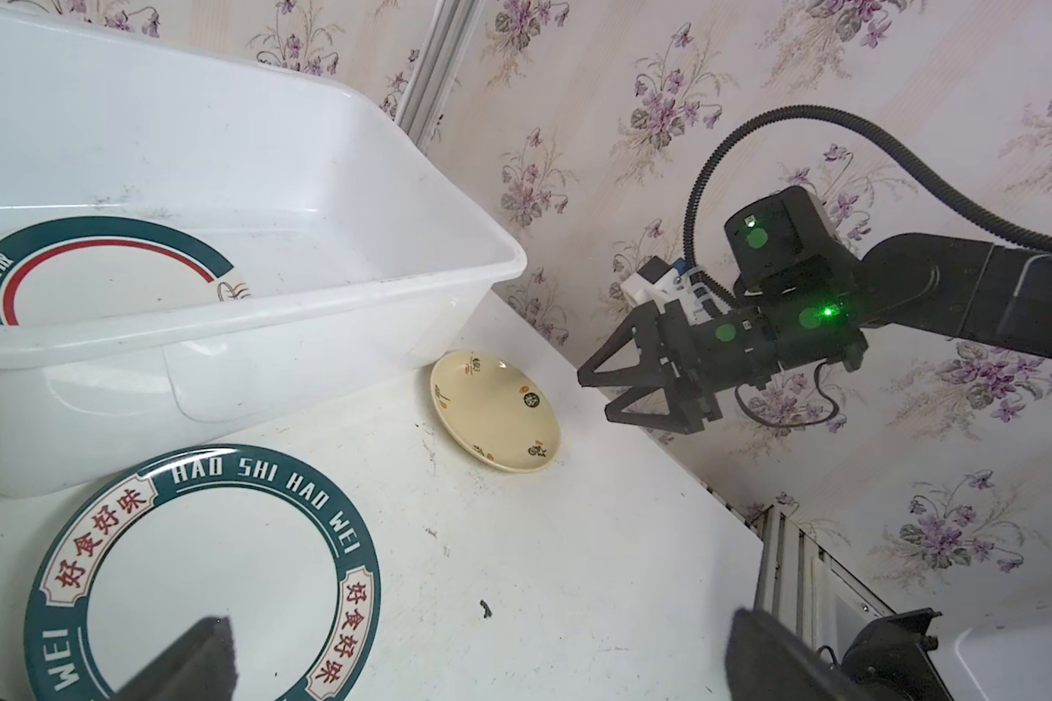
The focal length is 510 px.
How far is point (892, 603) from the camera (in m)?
0.65
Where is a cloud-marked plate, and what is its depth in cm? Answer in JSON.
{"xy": [94, 266], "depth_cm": 40.4}
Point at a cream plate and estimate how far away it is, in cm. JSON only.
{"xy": [492, 408], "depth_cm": 54.3}
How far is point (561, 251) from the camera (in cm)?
76.1
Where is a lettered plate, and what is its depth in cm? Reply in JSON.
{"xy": [219, 531], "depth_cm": 32.4}
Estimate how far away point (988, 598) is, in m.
0.60
